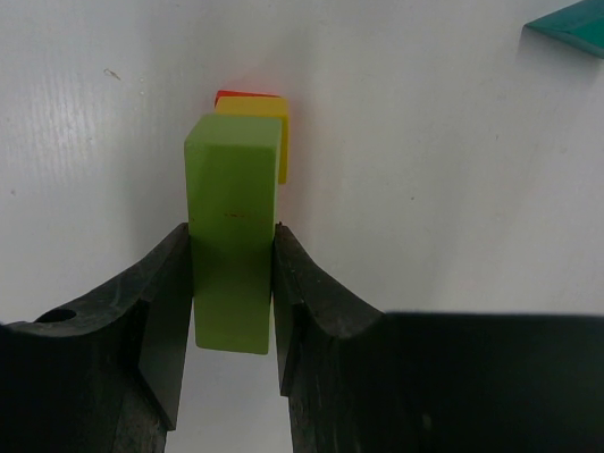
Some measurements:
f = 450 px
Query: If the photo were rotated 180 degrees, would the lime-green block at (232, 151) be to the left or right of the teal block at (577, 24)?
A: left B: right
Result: B
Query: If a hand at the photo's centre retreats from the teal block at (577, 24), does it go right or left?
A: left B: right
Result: A
